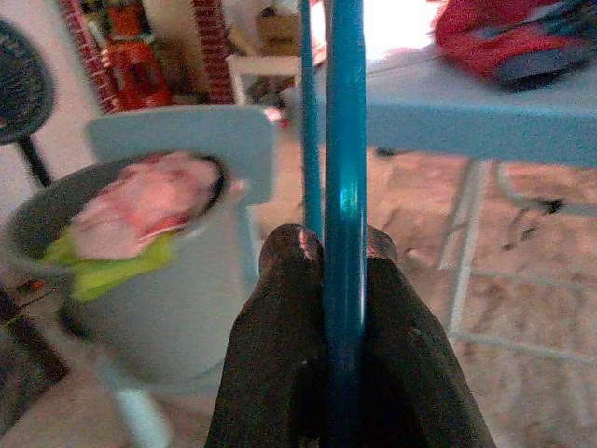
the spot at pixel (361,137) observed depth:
7.0 cm.
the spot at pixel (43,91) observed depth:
81.1 cm.
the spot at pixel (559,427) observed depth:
79.8 cm.
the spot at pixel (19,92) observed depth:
79.7 cm.
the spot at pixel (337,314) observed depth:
6.2 cm.
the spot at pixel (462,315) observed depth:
102.1 cm.
